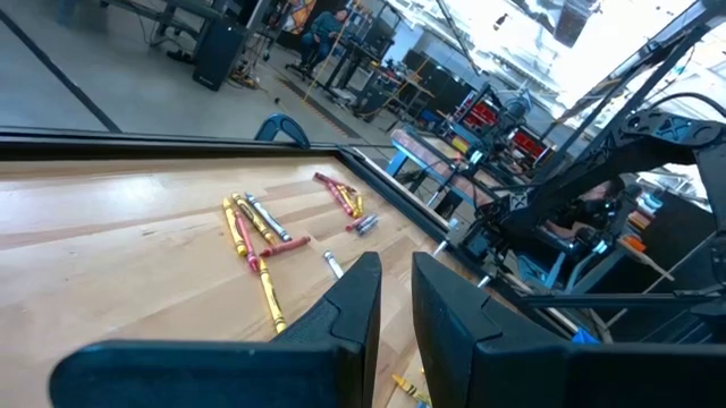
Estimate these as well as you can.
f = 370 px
Tell me the sideways offset of the grey crayon at x=253, y=202 relative to the end effector. (Unit: cm) Format: JSON Positive means left. Answer: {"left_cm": 15.1}
I need to center on the yellow crayon at x=225, y=202. Shift left or right? Format: JSON Answer: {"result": "left"}
How far is the grey crayon at x=253, y=202 beyond where the jaws currently end, along the gripper axis, in cm? Format: JSON Answer: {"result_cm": 33.5}
What's the depth of the yellow crayon at x=225, y=202 in this frame, in cm? Format: JSON Answer: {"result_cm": 42.6}
